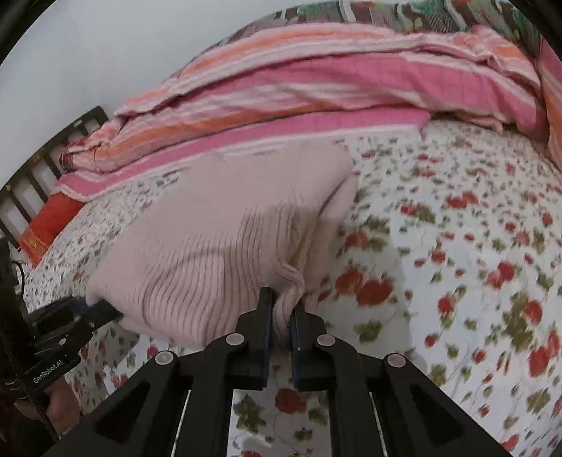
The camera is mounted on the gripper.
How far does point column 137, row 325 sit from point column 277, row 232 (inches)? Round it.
5
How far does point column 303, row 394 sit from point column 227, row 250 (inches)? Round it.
4
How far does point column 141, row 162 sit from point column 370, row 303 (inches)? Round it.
26
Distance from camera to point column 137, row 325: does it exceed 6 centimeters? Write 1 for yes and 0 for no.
1
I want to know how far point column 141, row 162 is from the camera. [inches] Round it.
22
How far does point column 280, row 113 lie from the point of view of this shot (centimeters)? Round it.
40
